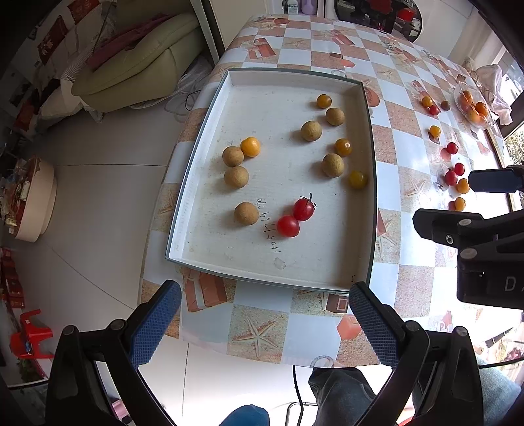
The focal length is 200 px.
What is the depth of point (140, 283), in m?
0.230
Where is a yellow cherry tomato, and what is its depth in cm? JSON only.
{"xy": [250, 145], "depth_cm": 22.5}
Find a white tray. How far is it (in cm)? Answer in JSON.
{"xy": [266, 104], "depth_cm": 26.1}
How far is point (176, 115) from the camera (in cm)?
100.8
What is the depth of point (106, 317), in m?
0.809
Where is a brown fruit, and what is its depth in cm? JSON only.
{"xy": [237, 176], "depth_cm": 21.4}
